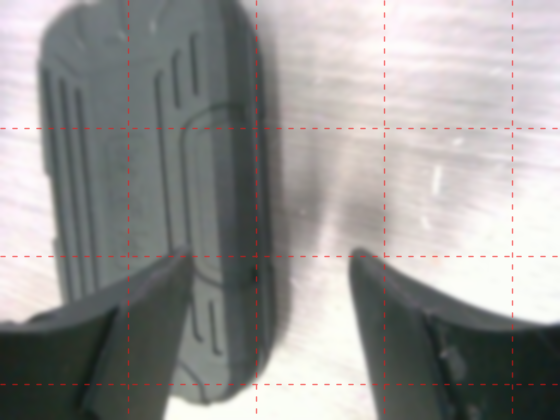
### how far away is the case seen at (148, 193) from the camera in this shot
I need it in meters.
0.199 m from the camera.

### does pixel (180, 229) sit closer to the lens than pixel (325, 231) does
Yep

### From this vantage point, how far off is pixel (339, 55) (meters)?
0.217 m or so.

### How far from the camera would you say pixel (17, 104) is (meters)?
Depth: 0.318 m.

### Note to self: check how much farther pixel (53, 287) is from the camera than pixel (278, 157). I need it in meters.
Around 0.089 m deeper.

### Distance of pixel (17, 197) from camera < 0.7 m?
Yep

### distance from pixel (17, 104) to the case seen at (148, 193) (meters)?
They're about 0.224 m apart.

